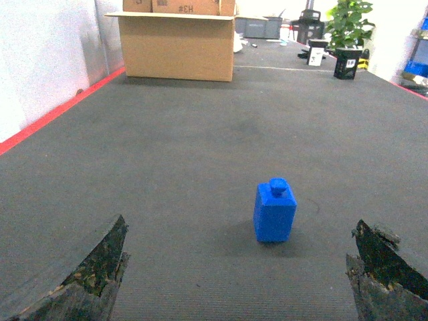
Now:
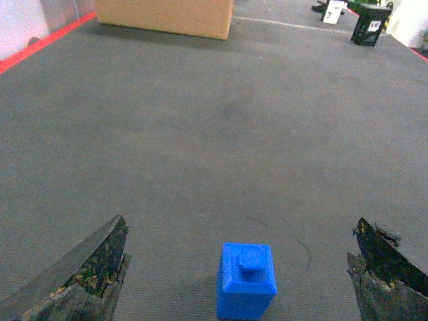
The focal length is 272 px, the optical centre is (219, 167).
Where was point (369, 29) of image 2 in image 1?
[347, 66]
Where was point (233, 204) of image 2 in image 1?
[257, 180]
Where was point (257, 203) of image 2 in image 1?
hidden
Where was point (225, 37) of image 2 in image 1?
[230, 80]
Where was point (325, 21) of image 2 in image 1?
[310, 64]
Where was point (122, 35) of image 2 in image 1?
[146, 83]
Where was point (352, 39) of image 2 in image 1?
[334, 75]
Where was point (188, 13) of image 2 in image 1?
[199, 63]
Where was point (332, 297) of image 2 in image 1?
[338, 227]
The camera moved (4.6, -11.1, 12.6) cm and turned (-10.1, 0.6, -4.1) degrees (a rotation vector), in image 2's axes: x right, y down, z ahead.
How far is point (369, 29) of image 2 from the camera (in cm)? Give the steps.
In image 1: (347, 66)
Lens distortion: small
With the camera's turn undone = (347, 66) rotated by (10.1, -0.6, 4.1) degrees = (363, 18)
Parallax in y = 18 - 29 = -11 px
Pixels from centre = 18 - 167 = -149 px
Depth = (focal length * move down - pixels from centre * move ahead) / parallax = (272 * (-11.1) - (-149) * 12.6) / (-11) = (-3019.2 - (-1877.4)) / (-11) = -1141.8 / (-11) = 103.8 cm
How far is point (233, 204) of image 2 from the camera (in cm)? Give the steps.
In image 1: (257, 180)
Lens distortion: small
With the camera's turn undone = (257, 180) rotated by (10.1, -0.6, 4.1) degrees = (255, 135)
Parallax in y = 135 - 204 = -69 px
Pixels from centre = 135 - 167 = -32 px
Depth = (focal length * move down - pixels from centre * move ahead) / parallax = (272 * (-11.1) - (-32) * 12.6) / (-69) = (-3019.2 - (-403.2)) / (-69) = -2616 / (-69) = 37.9 cm
